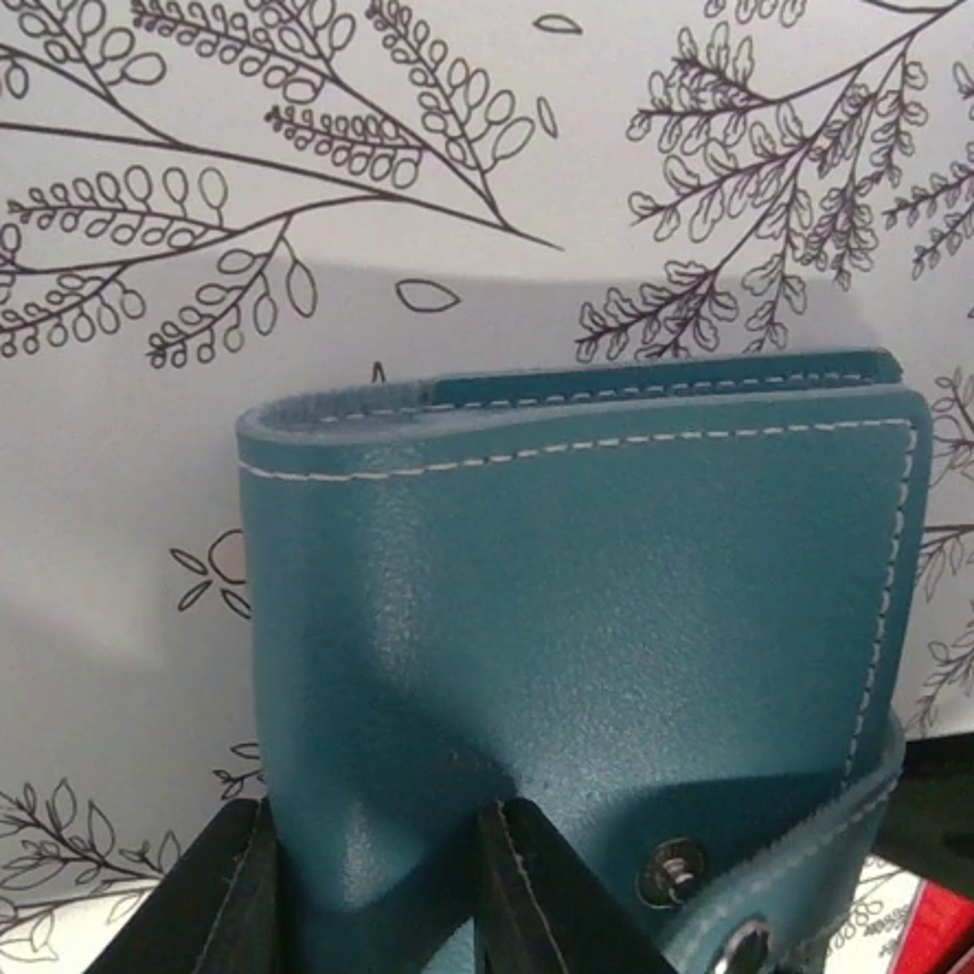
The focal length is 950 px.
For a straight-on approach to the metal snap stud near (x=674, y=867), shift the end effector 32 mm to the right and 7 mm down.
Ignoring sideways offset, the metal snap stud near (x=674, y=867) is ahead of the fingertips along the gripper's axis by 5 mm.
